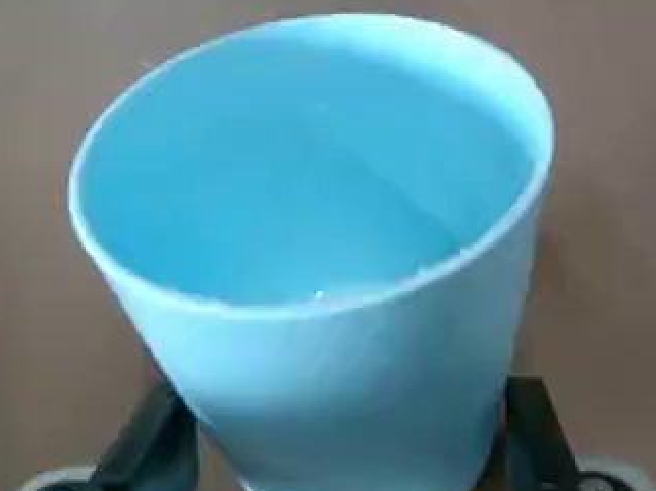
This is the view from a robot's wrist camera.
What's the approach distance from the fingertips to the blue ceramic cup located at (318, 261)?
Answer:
approx. 27 millimetres
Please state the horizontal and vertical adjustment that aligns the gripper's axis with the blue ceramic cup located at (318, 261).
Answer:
left 10 millimetres, up 22 millimetres
